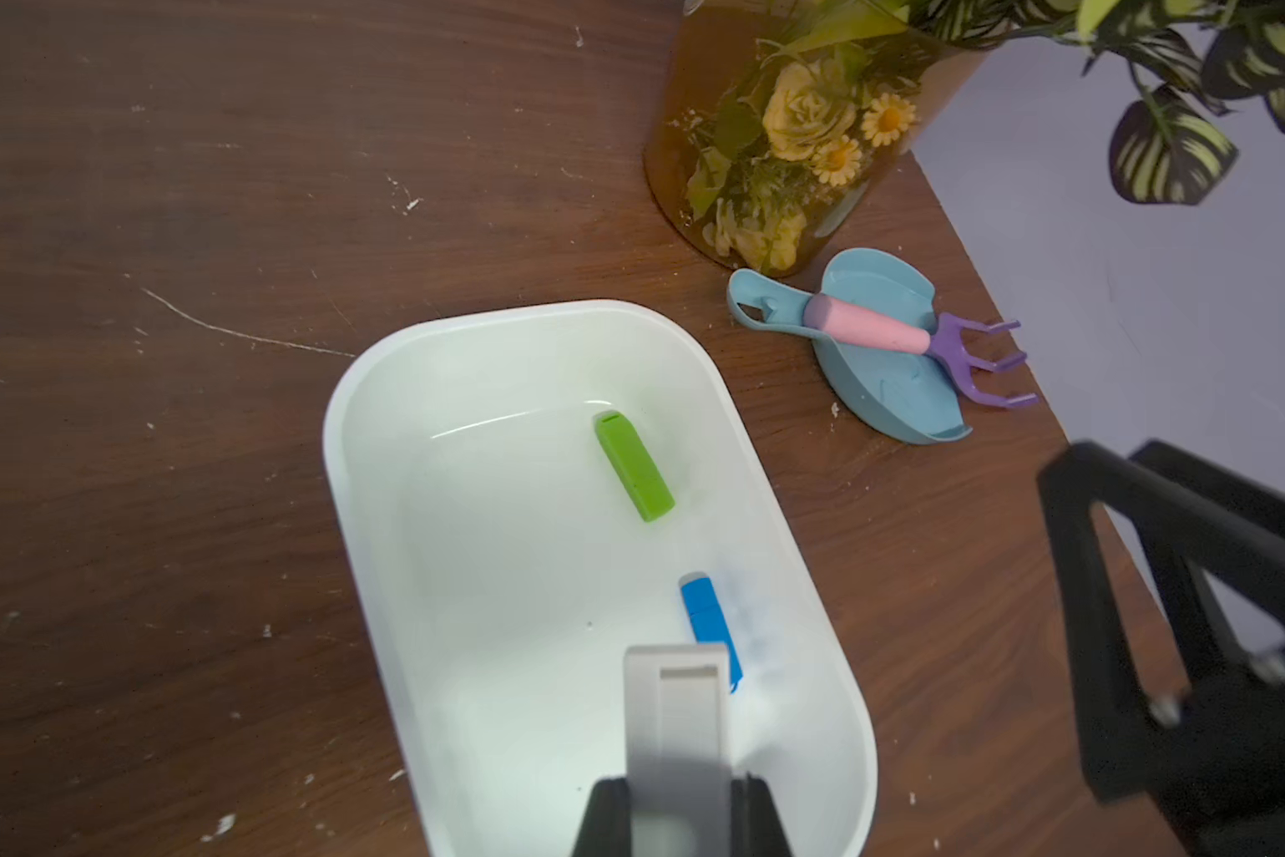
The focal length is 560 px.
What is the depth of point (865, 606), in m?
0.337
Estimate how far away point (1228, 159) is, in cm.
24.6
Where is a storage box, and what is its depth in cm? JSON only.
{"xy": [513, 623], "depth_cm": 25.2}
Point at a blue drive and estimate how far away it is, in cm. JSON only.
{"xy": [709, 623], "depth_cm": 28.3}
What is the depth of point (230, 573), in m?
0.224
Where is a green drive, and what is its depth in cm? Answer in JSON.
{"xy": [634, 465], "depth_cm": 29.3}
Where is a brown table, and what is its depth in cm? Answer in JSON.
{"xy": [149, 276], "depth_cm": 24.9}
